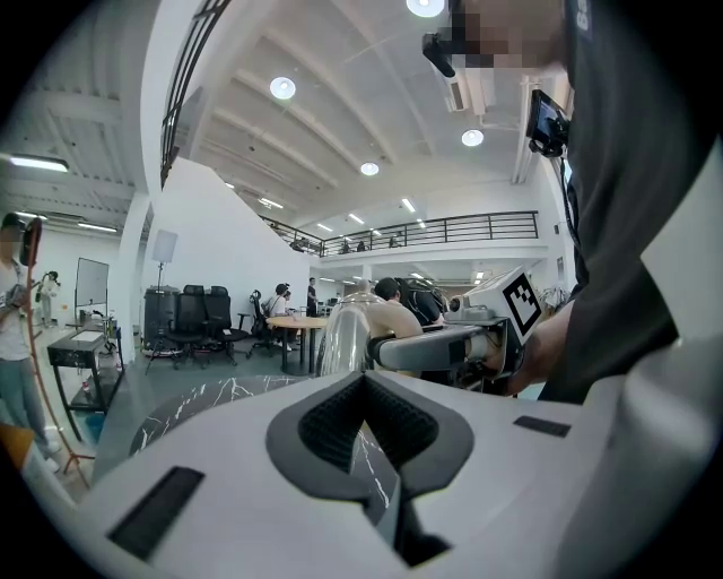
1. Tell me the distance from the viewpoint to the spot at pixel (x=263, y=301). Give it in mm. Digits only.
3301
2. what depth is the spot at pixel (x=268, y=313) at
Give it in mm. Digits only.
2752
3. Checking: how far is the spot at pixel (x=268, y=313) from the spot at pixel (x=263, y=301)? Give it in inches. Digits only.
28.2
